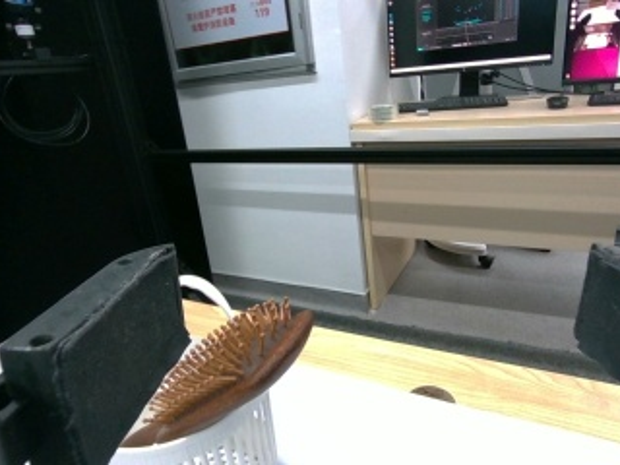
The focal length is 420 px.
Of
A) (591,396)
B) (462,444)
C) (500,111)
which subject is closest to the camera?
(462,444)

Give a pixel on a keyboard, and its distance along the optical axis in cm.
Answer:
(442, 103), 150.7 cm

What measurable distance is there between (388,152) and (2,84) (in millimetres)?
1164

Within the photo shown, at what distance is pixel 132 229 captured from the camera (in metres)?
1.68

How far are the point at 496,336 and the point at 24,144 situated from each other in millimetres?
1664

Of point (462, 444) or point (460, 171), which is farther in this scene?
point (460, 171)

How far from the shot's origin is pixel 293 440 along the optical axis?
0.37 m

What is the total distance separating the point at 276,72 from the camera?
4.812 feet

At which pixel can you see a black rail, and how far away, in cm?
(436, 154), 102.1 cm

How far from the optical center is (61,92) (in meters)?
1.44

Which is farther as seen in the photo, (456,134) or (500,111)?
(500,111)

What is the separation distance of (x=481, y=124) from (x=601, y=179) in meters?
0.37

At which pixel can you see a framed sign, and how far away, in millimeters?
[233, 33], 1488 millimeters

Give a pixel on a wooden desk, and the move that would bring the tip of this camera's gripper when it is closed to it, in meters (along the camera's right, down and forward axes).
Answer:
(553,208), offset (0.722, -0.080, 1.111)

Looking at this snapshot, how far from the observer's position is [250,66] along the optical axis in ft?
4.92

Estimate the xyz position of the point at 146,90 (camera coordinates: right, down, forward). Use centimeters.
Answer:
(-56.0, -49.2, 149.3)

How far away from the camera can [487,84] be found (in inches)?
66.52

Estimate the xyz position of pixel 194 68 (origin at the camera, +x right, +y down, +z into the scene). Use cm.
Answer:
(-42.9, -61.7, 161.7)

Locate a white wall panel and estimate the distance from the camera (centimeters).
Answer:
(266, 204), 171.2 centimeters

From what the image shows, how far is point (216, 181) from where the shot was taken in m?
1.80

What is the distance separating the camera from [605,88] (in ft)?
4.34

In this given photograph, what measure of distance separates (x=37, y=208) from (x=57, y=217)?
65mm
